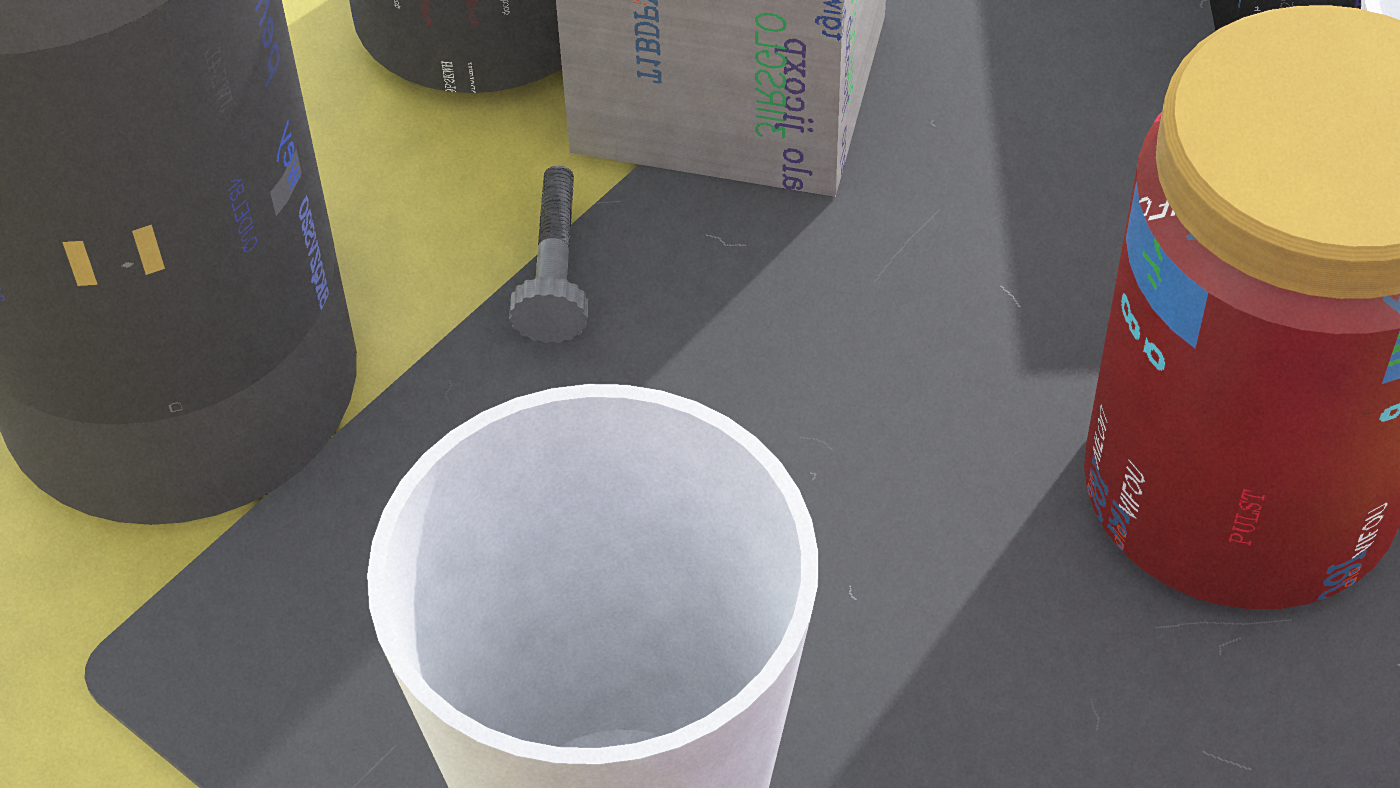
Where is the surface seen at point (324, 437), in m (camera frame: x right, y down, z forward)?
(-0.090, 0.010, 0.585)

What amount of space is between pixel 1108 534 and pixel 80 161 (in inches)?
9.56

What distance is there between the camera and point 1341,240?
455 mm

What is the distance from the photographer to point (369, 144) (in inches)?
25.53

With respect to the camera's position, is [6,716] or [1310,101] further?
[6,716]

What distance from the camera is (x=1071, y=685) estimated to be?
0.543m

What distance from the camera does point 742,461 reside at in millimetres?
453

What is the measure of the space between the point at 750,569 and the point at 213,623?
0.492 ft

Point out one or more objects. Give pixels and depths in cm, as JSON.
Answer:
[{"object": "jar", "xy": [1260, 318], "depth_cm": 47.0}]

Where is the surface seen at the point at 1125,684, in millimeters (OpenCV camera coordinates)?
(95, 65, 543)

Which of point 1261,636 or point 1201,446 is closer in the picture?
point 1201,446

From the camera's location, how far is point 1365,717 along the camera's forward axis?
21.14 inches

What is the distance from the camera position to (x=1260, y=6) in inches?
24.19

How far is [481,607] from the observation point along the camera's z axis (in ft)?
1.587

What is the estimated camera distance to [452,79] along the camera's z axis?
2.124ft

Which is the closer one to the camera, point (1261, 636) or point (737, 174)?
point (1261, 636)

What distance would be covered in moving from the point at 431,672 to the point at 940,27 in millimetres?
279

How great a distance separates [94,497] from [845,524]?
0.574 feet
